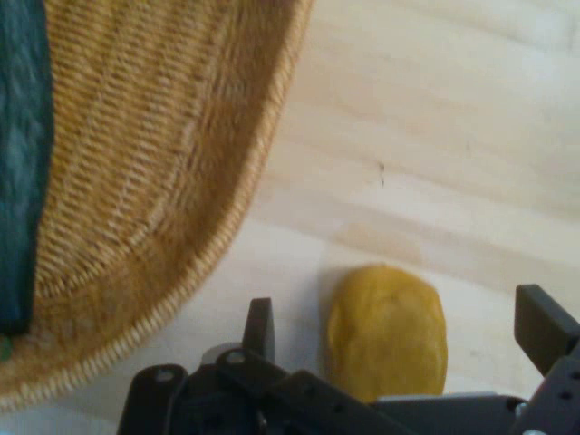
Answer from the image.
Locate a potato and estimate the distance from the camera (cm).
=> <387, 331>, 24 cm
